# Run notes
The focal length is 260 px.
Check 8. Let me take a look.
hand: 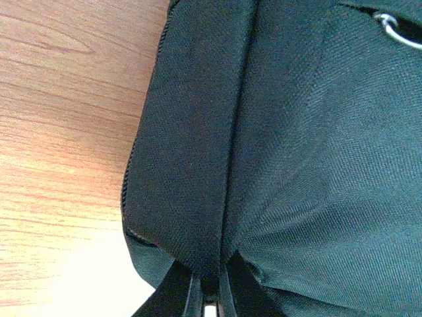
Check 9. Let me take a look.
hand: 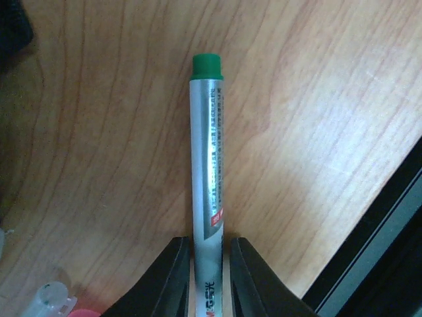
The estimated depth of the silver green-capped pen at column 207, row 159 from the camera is 8 cm.
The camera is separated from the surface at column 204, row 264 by 9 cm.
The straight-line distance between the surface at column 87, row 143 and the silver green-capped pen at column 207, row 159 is 5 cm.
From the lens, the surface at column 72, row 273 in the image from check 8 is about 17 cm away.
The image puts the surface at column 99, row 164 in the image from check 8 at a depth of 17 cm.
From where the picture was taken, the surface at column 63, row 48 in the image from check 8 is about 16 cm away.
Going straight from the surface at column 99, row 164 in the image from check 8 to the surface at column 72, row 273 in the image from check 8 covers 7 cm.
